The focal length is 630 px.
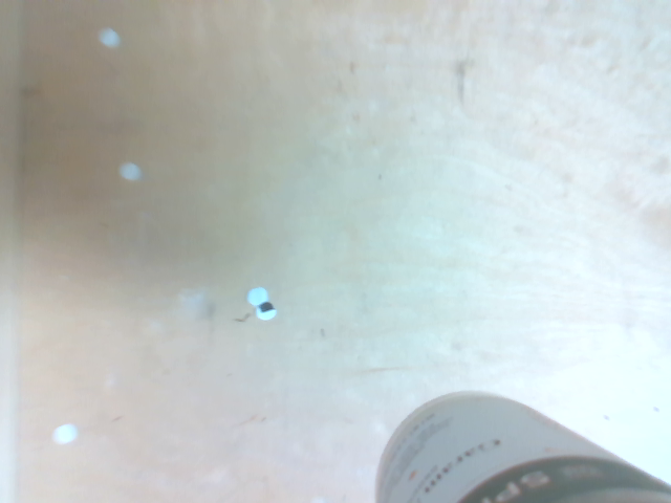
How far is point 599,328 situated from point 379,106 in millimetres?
135

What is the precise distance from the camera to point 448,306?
0.273 m

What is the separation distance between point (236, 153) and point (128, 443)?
12.9cm

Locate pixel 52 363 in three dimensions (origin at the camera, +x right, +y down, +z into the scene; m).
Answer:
(-0.117, 0.048, 0.264)

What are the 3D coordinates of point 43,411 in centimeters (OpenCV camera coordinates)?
(-12.0, 6.8, 26.3)

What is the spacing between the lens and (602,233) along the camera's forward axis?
0.276 m

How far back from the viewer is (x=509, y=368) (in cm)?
27.6

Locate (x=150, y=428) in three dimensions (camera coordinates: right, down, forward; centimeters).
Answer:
(-7.7, 7.6, 26.6)

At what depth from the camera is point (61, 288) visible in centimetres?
26.4

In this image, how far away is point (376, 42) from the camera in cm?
26.8

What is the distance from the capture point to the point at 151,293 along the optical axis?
26.6cm

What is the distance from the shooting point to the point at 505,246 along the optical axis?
274mm

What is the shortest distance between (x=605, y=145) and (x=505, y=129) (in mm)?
43

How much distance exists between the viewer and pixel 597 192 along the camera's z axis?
275 mm

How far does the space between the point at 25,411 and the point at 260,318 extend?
102mm

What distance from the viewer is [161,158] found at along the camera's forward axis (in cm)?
26.5

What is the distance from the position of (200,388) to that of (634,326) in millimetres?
188

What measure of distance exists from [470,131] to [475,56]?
0.104 ft
